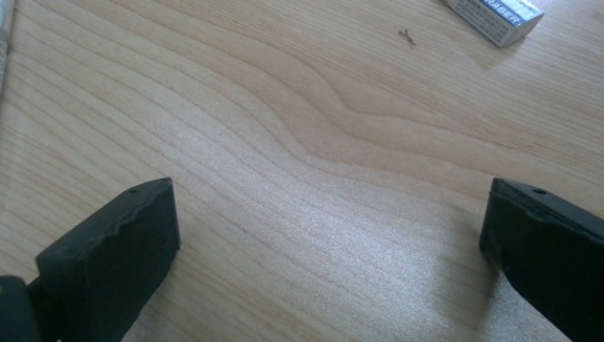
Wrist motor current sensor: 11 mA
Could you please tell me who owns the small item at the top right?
I'm sorry, but I can't tell who owns it from the photo.
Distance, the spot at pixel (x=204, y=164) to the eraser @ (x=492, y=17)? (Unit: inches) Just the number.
5.2
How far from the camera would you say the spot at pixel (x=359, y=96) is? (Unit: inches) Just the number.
4.8
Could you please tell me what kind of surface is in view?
A light wood-grain tabletop.
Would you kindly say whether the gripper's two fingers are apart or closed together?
The gripper's two fingers are spread wide apart.
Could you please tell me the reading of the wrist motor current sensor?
The wrist motor current sensor reads 11 mA.
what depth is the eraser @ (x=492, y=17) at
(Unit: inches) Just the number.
5.1
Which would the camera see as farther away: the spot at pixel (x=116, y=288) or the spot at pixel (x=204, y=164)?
spot at pixel (x=204, y=164)
